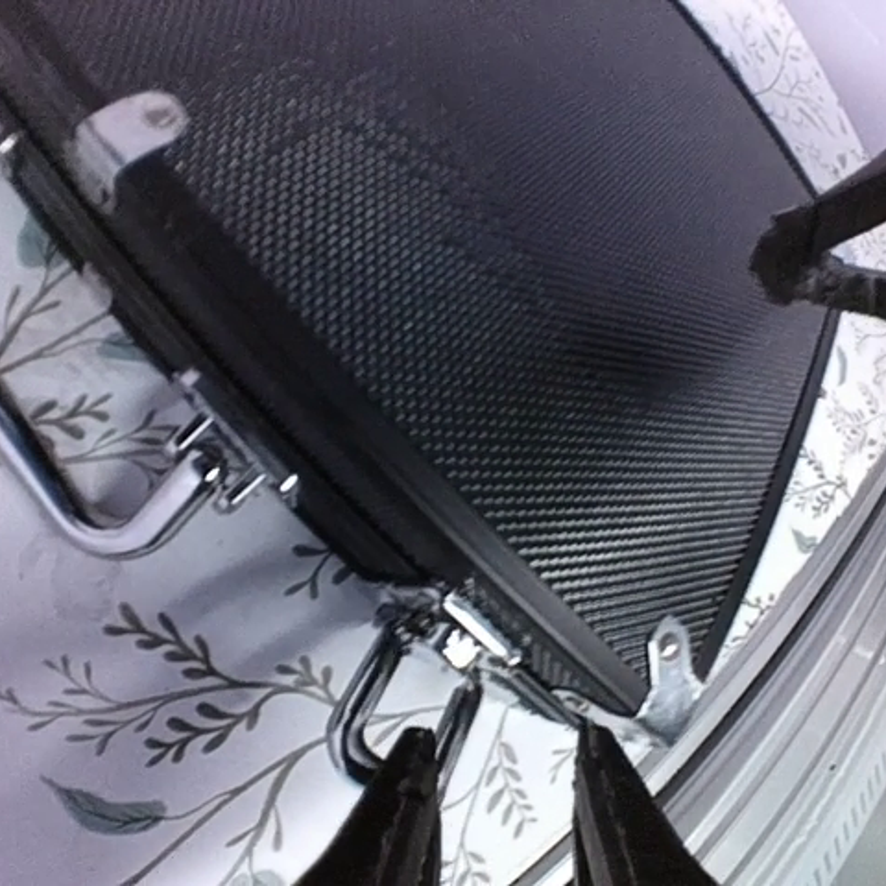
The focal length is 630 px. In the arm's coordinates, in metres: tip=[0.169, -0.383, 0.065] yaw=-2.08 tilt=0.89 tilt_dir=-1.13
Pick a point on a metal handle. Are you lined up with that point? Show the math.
Metal handle: pixel (48, 490)
Spot straight below the gripper: (377, 702)
Error right in the image ≈ -0.076 m
Error up in the image ≈ 0.042 m
Image right, in the arm's axes = (cos(yaw), sin(yaw)) = (cos(-2.08), sin(-2.08)) = (-0.487, -0.873)
Image up, in the arm's axes = (-sin(yaw), cos(yaw)) = (0.873, -0.487)
Move = error right × image right + error up × image up = -0.076 × (-0.487, -0.873) + 0.042 × (0.873, -0.487) = (0.074, 0.046) m
Goal = tip + move = (0.169, -0.383) + (0.074, 0.046) = (0.243, -0.337) m
Distance to move = √(0.074² + 0.046²) = 0.087 m
Lined up (within 0.02 m)? 0.087 ≥ 0.02, so no
